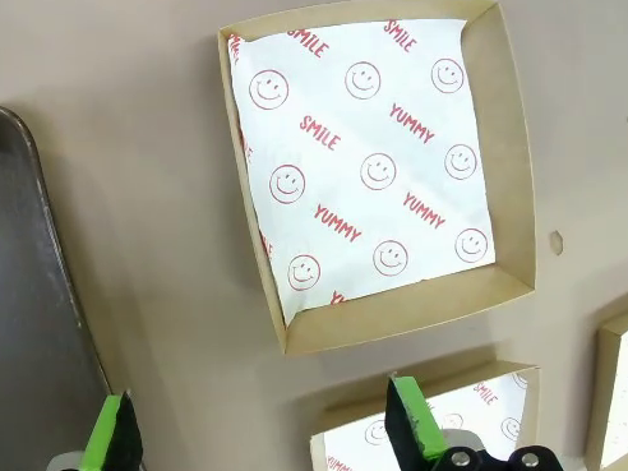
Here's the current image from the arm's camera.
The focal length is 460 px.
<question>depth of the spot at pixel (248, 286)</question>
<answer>around 0.226 metres</answer>
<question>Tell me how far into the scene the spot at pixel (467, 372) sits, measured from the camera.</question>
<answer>around 0.256 metres</answer>
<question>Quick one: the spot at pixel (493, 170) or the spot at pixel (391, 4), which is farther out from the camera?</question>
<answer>the spot at pixel (493, 170)</answer>
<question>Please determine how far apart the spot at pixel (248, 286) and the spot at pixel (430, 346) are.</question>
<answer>around 0.108 metres</answer>
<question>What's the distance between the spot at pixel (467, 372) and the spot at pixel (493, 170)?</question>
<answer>around 0.117 metres</answer>
